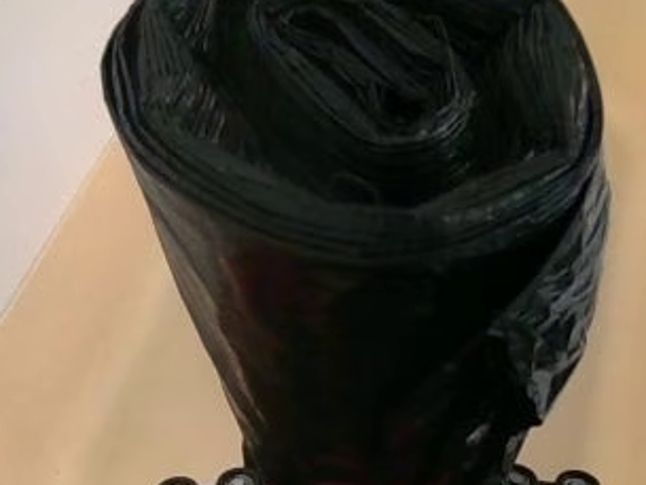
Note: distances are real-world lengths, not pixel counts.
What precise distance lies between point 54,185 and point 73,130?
23 mm

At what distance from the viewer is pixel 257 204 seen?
7.9 centimetres

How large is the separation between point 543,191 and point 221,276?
3.4 cm

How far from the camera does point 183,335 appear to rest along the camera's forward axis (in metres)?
0.392

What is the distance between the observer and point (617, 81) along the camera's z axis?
0.458 m

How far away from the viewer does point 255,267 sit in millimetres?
83

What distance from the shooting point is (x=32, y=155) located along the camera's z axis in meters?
0.314

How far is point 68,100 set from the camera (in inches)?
12.78

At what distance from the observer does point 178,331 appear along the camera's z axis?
39.3cm

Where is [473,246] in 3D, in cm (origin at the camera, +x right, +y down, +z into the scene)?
(1.4, 0.0, 7.8)

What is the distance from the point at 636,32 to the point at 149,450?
317 mm

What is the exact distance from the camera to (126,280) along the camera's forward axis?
383mm

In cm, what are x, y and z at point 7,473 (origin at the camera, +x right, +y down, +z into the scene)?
(-10.4, 7.6, 27.1)

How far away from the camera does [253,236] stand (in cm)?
7.9

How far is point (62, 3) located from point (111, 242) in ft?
0.344

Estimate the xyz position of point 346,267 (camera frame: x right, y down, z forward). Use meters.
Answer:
(0.002, 0.002, 0.078)
